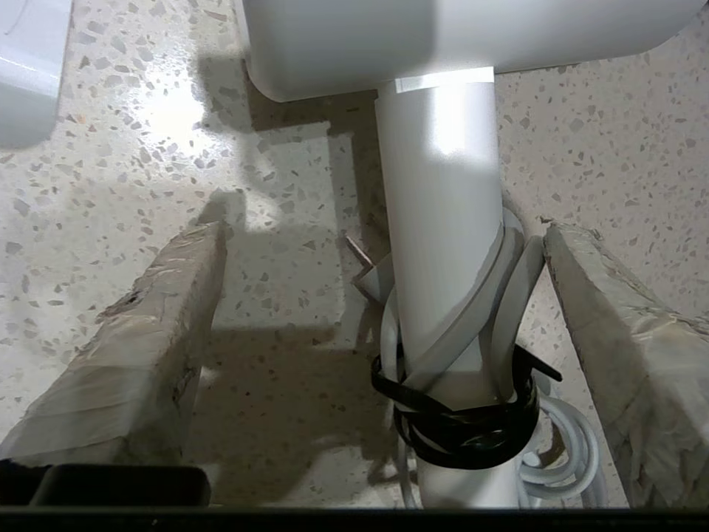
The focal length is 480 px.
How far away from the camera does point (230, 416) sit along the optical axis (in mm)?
202

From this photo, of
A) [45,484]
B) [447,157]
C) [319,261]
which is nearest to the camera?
[45,484]

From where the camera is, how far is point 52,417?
0.226ft

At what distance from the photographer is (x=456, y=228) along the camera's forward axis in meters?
0.144

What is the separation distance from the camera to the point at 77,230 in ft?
0.564

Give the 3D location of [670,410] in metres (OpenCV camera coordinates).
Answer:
(0.051, 0.023, 0.076)

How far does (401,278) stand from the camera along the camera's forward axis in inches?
6.24

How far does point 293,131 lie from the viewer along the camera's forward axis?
182 millimetres

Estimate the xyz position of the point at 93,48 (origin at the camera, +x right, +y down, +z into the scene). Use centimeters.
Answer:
(-8.9, -7.4, 15.8)

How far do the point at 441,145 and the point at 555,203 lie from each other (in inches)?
3.97

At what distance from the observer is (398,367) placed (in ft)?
0.552

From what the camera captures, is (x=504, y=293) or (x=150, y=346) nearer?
(x=150, y=346)

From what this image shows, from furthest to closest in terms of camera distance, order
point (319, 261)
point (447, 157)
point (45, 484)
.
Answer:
1. point (319, 261)
2. point (447, 157)
3. point (45, 484)

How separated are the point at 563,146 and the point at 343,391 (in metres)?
0.146

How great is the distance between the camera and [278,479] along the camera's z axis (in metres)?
0.214

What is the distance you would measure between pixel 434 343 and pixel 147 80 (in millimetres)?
134

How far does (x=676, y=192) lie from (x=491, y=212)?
145mm

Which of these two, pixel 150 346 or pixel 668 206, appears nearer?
pixel 150 346

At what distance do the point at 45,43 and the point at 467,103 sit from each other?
0.140 meters

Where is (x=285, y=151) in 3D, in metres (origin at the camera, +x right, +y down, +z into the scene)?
(-0.027, -0.044, 0.183)

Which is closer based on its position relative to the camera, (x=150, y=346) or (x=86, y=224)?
(x=150, y=346)

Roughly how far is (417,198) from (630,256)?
0.477ft

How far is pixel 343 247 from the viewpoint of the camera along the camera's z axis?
198 millimetres
